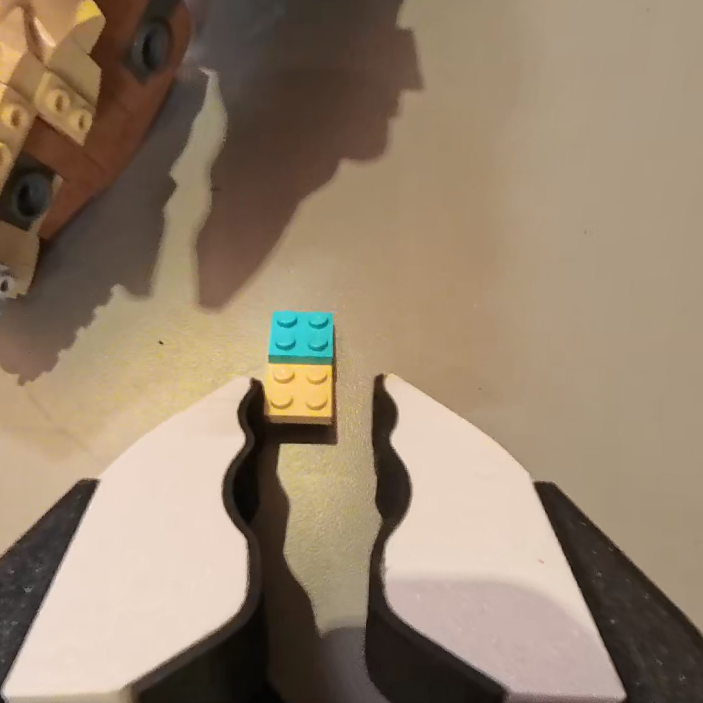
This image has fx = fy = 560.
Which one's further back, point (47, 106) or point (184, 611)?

point (47, 106)

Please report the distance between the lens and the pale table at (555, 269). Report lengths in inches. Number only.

6.5

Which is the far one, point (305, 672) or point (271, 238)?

point (271, 238)

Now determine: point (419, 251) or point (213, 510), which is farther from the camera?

point (419, 251)

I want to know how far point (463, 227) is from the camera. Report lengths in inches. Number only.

6.6

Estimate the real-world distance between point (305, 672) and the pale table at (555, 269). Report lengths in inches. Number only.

5.0

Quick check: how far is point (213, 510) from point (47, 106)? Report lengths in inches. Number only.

3.6

